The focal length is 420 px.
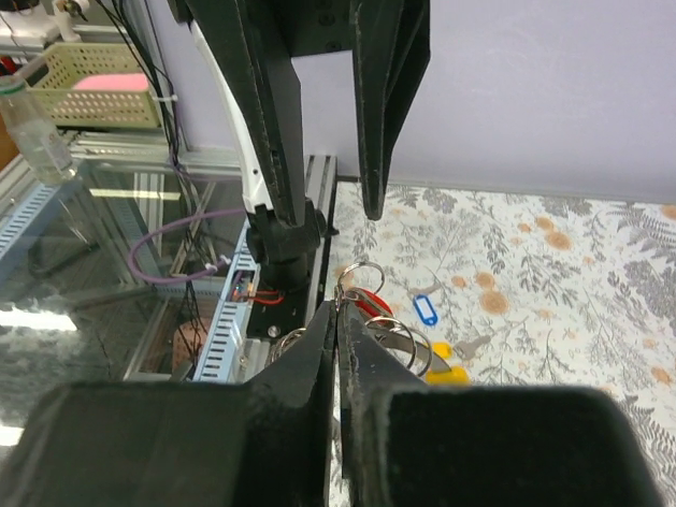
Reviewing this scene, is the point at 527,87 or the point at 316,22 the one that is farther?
the point at 527,87

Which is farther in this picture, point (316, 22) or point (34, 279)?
point (34, 279)

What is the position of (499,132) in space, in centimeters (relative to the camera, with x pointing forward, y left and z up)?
(72.8, -28.0, 21.0)

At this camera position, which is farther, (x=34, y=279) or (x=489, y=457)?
(x=34, y=279)

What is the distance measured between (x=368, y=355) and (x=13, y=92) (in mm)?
759

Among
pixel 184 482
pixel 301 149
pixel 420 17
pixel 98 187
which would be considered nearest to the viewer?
pixel 184 482

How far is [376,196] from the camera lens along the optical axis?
0.144 metres

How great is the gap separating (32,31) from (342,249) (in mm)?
1043

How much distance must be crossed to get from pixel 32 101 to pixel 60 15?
2.033 ft

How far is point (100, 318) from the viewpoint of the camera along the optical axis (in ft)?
1.775

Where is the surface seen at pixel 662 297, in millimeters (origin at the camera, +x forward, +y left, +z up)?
(584, -459, -62)

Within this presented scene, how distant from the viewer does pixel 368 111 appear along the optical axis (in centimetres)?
13.2

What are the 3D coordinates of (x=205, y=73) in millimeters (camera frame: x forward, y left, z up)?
(692, 217, 296)

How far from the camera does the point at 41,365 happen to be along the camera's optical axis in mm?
493

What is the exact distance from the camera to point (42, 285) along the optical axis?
1.896 ft

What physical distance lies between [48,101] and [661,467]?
3.653 feet

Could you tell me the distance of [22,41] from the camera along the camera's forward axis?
1053mm

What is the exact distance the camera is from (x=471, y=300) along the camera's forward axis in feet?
1.881

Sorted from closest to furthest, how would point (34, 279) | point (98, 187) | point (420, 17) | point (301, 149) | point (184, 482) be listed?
point (184, 482)
point (420, 17)
point (301, 149)
point (34, 279)
point (98, 187)

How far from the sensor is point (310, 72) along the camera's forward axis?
26.95 inches

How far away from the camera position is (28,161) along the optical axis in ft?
2.264

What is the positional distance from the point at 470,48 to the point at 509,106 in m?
0.123

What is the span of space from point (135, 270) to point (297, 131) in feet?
1.666
